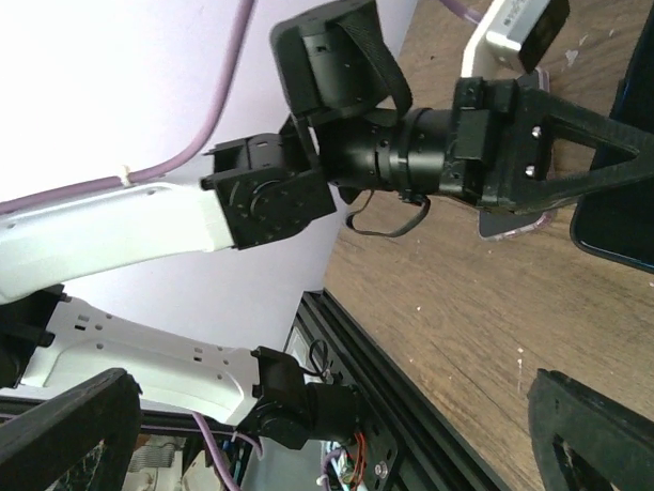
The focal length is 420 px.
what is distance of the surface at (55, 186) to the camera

Approximately 60.8 centimeters.

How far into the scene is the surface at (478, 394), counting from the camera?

Roughly 34.6 centimeters from the viewpoint.

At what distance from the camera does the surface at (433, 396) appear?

The depth is 39.3 centimeters.

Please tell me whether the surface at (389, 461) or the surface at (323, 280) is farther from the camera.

The surface at (323, 280), I'd say.

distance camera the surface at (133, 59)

60.0 centimeters from the camera.

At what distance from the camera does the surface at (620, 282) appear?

26.4 centimeters.

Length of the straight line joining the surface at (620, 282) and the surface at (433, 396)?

About 19.6 centimeters.

